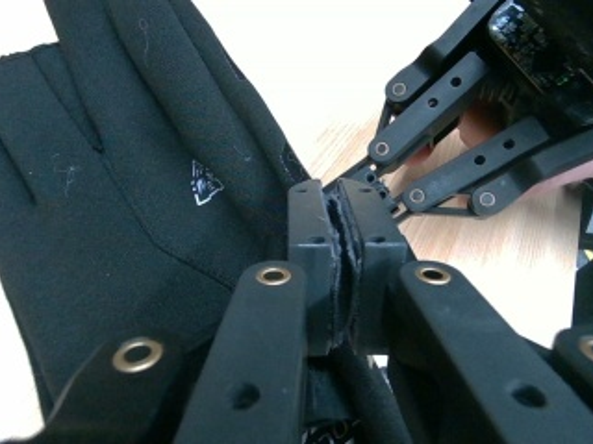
Tell which is farther away: the surface at (416,311) or the surface at (321,143).
the surface at (321,143)
Check which of the surface at (264,185) and the surface at (523,320) is farther from the camera.
the surface at (523,320)
which one closer to camera, the surface at (328,73) or the surface at (290,319)?
the surface at (290,319)
The surface at (523,320) from the surface at (290,319), distance?
~184 millimetres
Judging from the image, how far is the surface at (282,26) from the surface at (328,73)?
~38 millimetres
